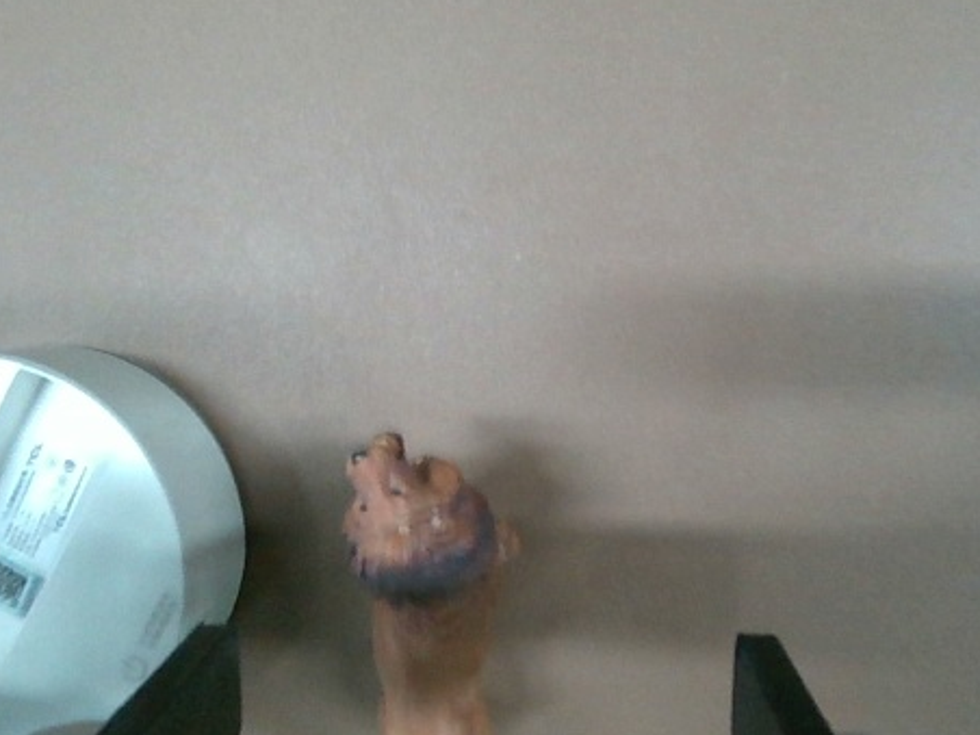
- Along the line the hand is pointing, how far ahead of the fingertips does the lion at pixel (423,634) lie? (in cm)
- 2.6 cm
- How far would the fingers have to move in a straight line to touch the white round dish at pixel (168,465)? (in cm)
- 11.6 cm
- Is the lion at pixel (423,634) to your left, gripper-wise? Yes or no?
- yes
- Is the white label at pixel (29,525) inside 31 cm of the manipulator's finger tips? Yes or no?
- yes
